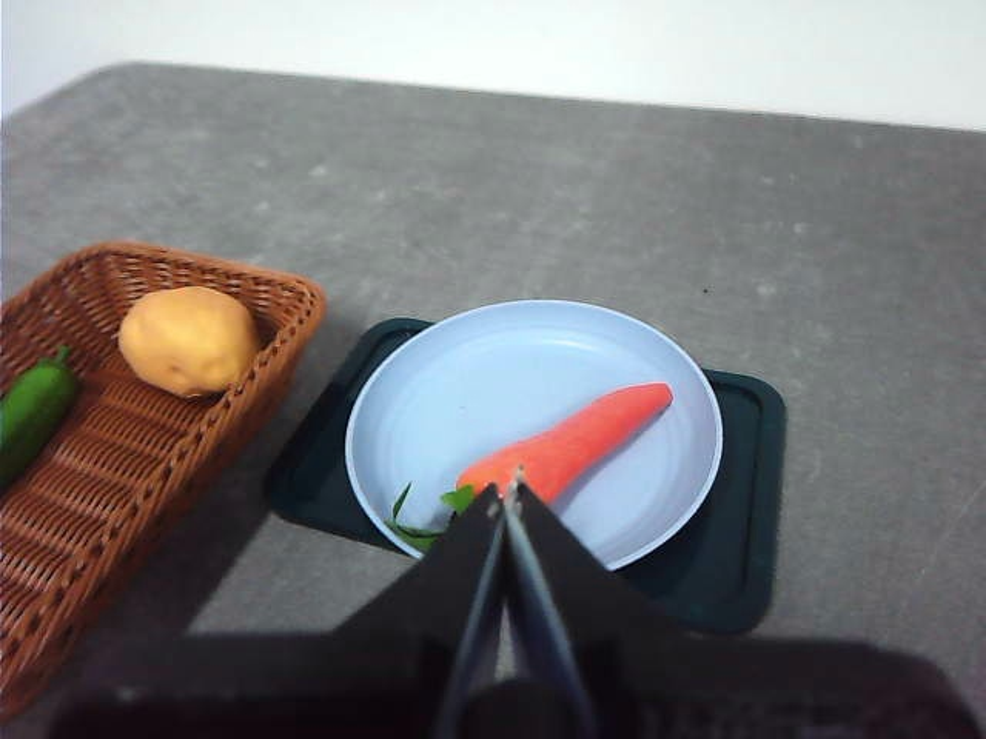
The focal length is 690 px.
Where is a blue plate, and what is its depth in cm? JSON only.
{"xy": [449, 387], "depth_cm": 41.2}
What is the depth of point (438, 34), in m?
0.73
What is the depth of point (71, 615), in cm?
27.8
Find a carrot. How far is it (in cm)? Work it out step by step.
Pixel: (569, 444)
Edge pixels: (556, 424), (582, 474)
Apparent span = √((582 - 556)² + (474 - 424)²) = 56 px
True span ≈ 2.8 cm
Depth = focal length × true span / apparent span = 690 × 2.8 / 56 = 34.5 cm
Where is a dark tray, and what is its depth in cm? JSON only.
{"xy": [740, 510], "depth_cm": 35.1}
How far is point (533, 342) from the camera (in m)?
0.43
